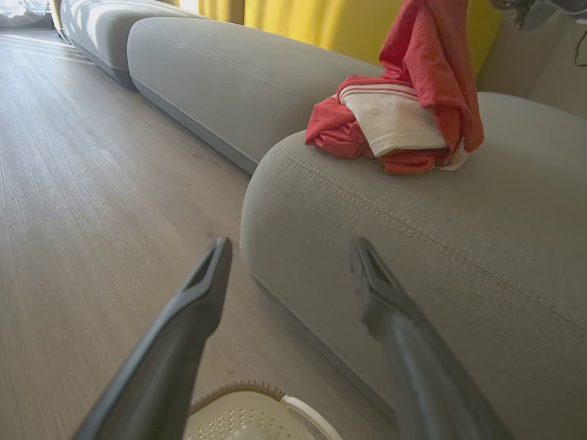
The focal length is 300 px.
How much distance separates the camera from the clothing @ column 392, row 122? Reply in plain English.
About 342mm.
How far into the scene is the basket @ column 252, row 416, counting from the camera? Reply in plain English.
Roughly 370mm from the viewpoint.
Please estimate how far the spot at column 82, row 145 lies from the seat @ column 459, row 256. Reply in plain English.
Estimated: 1175mm.
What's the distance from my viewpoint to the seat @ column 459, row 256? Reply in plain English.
Maybe 294mm.
